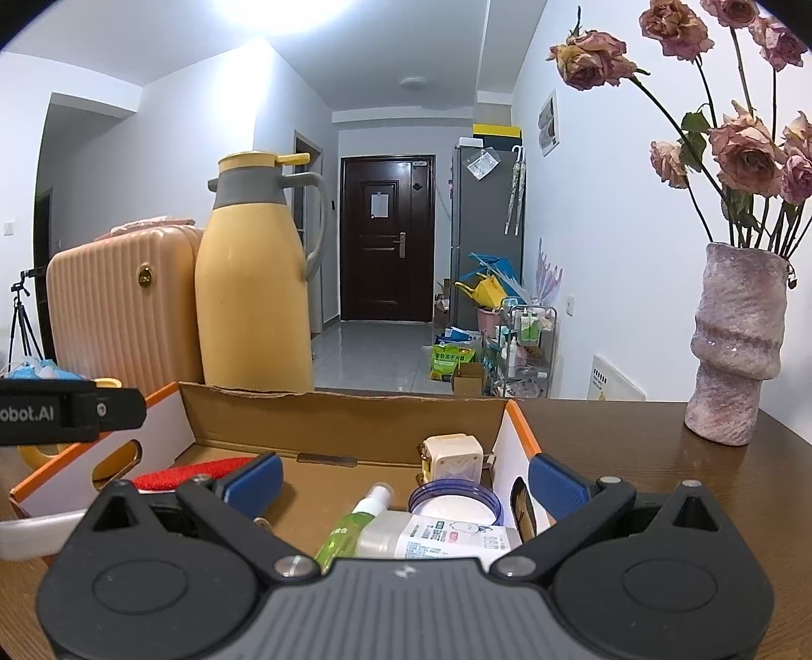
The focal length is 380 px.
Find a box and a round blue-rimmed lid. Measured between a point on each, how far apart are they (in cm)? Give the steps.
Box: at (469, 376), depth: about 207.9 cm
Round blue-rimmed lid: at (444, 487), depth: about 28.1 cm
Gap across the image: about 31.8 cm
Depth gap = 207.9 - 28.1 = 179.8 cm
Distance = sqrt(gap across the image^2 + depth gap^2) = sqrt(31.8^2 + 179.8^2) = 182.6 cm
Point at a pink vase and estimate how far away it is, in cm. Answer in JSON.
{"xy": [723, 408], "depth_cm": 33.5}
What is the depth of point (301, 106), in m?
2.90
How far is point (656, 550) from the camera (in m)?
0.05
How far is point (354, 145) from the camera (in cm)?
407.7
